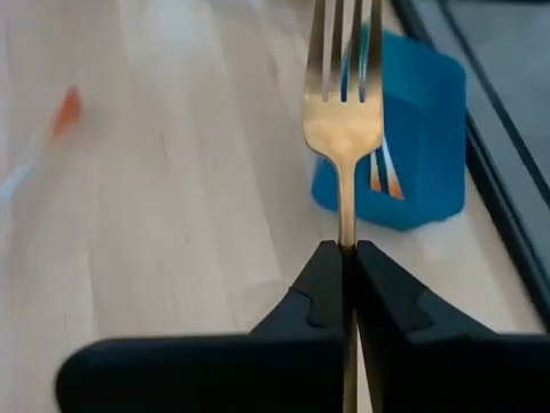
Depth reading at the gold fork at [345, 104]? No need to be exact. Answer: 0.11 metres
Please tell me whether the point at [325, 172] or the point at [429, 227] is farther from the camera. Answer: The point at [429, 227]
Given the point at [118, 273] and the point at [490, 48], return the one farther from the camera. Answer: The point at [490, 48]
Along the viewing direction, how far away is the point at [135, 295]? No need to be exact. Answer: 0.28 metres
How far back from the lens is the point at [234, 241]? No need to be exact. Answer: 0.32 metres
